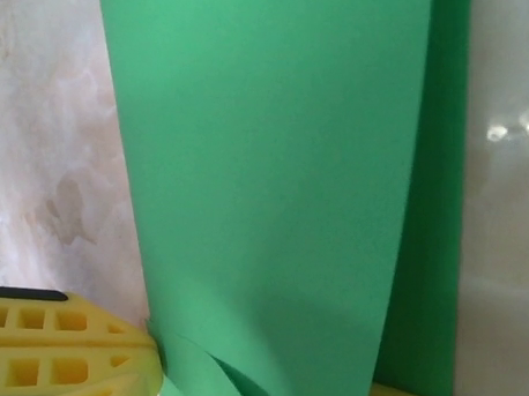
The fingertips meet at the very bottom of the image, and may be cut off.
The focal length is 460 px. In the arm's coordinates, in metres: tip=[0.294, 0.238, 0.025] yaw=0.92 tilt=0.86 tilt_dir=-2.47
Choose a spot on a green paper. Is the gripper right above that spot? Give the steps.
Green paper: at (417, 350)
Spot straight below the gripper: (261, 378)
Error right in the picture: about 0.029 m
Error up in the picture: about 0.016 m
Picture right, in the arm's axes = (cos(yaw), sin(yaw)) = (cos(0.92), sin(0.92)) = (0.606, 0.796)
Picture up, in the arm's axes = (-sin(yaw), cos(yaw)) = (-0.796, 0.606)
Move = error right * picture right + error up * picture up = 0.029 * (0.606, 0.796) + 0.016 * (-0.796, 0.606) = (0.005, 0.033) m
Goal = tip + move = (0.294, 0.238) + (0.005, 0.033) = (0.299, 0.271) m
Distance to move = sqrt(0.005^2 + 0.033^2) = 0.033 m
Lined up (within 0.02 m)? 0.033 >= 0.02, so no
